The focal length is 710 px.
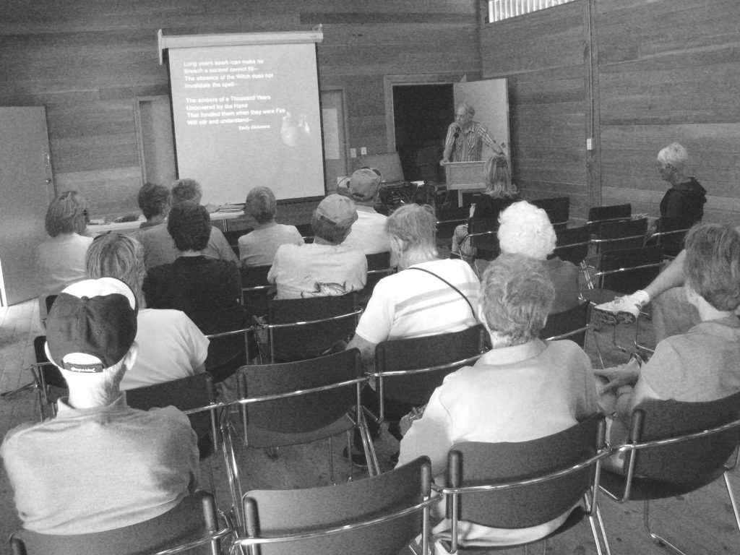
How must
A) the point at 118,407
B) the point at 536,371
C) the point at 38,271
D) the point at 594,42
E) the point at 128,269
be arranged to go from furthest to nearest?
the point at 594,42 → the point at 38,271 → the point at 128,269 → the point at 536,371 → the point at 118,407

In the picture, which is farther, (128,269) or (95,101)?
(95,101)

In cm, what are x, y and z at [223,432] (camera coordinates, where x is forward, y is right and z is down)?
(287, -59, 63)

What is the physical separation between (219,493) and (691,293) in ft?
7.22

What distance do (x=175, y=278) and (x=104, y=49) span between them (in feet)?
20.7

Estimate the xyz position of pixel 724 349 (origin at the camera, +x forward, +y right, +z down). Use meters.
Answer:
(2.09, 1.04, 0.21)

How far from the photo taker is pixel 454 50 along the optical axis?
415 inches

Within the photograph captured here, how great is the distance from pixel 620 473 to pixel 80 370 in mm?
1652

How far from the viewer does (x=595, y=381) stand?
2.23m

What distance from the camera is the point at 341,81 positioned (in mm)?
9898

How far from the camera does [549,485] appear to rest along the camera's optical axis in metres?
1.89

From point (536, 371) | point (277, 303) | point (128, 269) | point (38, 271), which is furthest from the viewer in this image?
point (38, 271)

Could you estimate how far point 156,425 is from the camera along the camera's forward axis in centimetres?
162

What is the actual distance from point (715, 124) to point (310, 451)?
5624 mm

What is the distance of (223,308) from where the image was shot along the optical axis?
345 centimetres

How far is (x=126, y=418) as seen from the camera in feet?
5.24

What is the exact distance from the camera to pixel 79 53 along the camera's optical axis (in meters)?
8.45

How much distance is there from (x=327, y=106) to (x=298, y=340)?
6948 mm

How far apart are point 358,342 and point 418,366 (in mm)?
320

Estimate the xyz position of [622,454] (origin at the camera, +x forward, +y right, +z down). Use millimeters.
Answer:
(2207, 785, 549)

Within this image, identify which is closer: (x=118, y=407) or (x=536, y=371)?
(x=118, y=407)

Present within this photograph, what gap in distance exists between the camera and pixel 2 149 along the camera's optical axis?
287 inches

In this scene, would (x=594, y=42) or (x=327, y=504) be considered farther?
(x=594, y=42)
